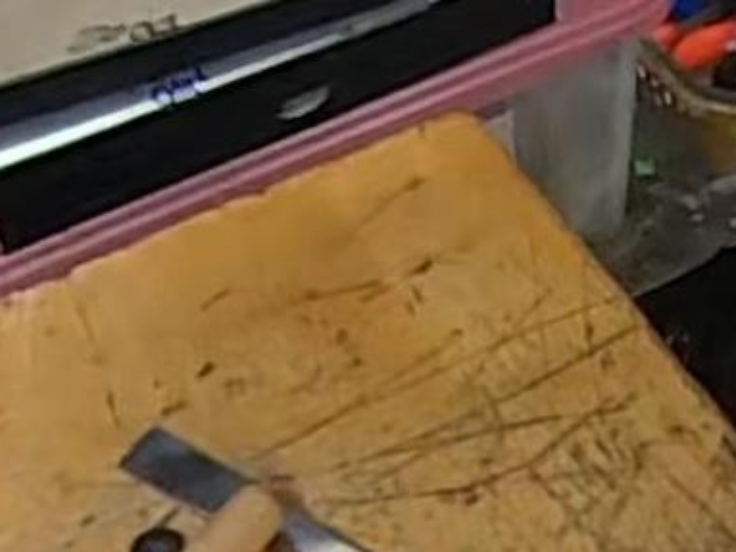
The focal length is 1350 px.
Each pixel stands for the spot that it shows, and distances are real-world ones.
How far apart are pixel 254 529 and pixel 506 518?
0.169 ft

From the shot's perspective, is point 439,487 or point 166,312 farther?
point 166,312

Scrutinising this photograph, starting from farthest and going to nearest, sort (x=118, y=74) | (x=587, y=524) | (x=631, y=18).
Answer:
1. (x=631, y=18)
2. (x=118, y=74)
3. (x=587, y=524)

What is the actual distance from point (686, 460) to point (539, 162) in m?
0.208

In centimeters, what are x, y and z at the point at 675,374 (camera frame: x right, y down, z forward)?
(7.0, 2.3, 30.6)

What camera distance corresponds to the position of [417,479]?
297 mm

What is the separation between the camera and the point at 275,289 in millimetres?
334

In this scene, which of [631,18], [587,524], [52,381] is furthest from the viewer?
[631,18]

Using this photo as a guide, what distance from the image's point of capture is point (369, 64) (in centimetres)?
39.0

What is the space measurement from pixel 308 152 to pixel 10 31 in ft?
0.287

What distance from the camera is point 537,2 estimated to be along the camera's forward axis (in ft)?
1.351

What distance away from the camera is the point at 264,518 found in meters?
0.278

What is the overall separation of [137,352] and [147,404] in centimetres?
1.4

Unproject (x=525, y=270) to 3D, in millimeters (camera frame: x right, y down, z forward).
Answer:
(38, -1, 329)

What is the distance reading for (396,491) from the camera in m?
0.296

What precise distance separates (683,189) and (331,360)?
0.305 m

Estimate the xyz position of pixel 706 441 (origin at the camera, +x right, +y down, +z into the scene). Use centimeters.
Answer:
(7.4, 3.7, 29.4)

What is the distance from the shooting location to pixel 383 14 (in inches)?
15.27

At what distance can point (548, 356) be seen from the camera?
313mm

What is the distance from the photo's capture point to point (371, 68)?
1.285ft

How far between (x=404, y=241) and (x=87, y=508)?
9.4 centimetres

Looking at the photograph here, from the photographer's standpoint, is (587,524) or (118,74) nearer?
(587,524)

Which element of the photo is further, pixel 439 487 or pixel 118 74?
pixel 118 74
